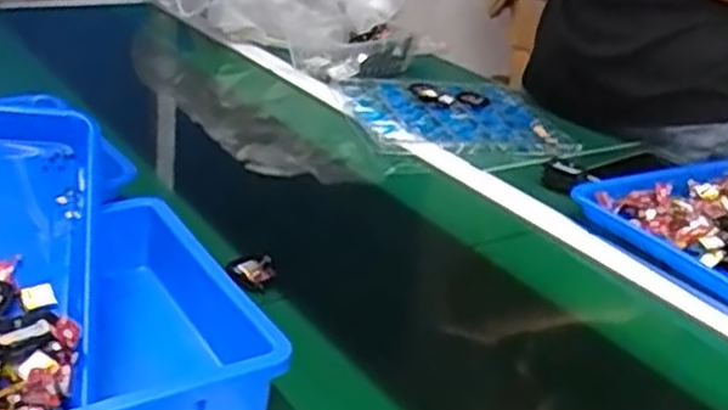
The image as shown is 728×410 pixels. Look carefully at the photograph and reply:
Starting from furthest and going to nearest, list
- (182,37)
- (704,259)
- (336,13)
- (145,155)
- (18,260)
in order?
(145,155)
(182,37)
(336,13)
(704,259)
(18,260)

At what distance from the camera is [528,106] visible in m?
1.130

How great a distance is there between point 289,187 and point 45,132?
2.570 feet

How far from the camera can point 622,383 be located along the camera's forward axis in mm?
1273

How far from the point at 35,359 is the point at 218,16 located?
0.847m

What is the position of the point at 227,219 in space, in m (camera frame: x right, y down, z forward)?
(-0.240, 0.025, 1.463)

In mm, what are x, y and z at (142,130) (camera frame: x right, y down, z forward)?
(-419, -141, 1567)

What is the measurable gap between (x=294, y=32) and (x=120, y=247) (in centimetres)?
68.7

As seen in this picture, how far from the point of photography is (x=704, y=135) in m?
1.040

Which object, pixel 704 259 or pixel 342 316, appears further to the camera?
pixel 342 316

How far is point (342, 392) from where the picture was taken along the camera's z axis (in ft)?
2.034

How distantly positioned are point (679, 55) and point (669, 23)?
0.045 m

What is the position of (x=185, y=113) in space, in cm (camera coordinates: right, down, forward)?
(-31.9, -16.3, 147.9)

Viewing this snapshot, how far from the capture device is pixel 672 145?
1042mm

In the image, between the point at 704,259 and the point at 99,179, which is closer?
the point at 99,179

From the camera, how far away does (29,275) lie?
57.4 centimetres

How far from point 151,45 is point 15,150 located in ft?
2.769

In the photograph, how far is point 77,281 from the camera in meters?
0.581

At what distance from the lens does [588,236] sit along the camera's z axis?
31.55 inches

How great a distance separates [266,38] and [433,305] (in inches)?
22.86

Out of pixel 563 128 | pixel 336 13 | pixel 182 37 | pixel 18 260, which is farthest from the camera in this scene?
pixel 182 37

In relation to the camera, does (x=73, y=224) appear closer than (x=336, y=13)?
Yes

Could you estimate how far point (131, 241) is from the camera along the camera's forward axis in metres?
0.664
